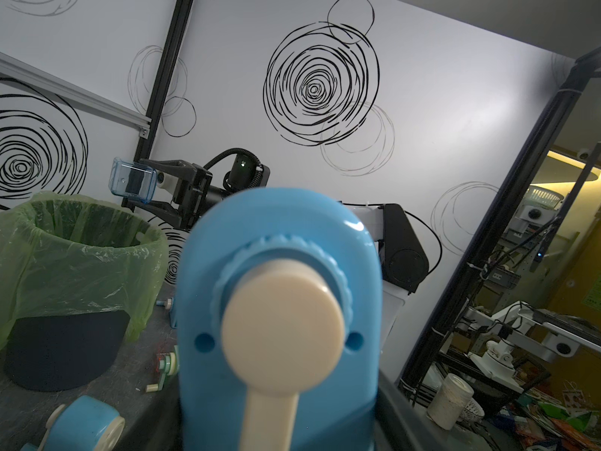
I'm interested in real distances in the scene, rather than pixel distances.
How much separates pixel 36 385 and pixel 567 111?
1.19 m

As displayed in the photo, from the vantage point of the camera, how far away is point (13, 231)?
11.51 inches

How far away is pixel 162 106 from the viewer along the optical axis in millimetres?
765

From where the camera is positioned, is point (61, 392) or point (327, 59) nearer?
point (61, 392)

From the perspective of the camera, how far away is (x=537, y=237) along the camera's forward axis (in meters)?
0.54

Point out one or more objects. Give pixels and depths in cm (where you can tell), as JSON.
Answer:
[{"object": "large blue pencil sharpener", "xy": [277, 296], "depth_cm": 5.5}, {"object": "green-bagged bin", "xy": [47, 250], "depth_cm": 28.9}, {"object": "clear blue pencil sharpener tray", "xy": [133, 184]}]

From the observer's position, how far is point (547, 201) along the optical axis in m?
0.66

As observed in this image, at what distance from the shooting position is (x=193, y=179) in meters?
0.39

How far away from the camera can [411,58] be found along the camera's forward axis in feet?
2.30

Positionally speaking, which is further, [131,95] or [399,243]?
[131,95]

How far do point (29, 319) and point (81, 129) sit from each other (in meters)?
0.47

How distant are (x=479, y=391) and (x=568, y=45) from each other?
120.7 cm

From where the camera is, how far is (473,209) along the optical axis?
0.73 m

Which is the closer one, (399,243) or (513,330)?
(399,243)

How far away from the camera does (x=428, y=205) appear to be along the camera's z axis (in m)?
0.73

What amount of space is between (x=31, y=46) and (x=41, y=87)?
0.211ft

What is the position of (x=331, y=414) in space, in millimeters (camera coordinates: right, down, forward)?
(9, 52, 74)

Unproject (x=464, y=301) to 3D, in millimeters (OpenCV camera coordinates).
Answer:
(439, 193, 726)
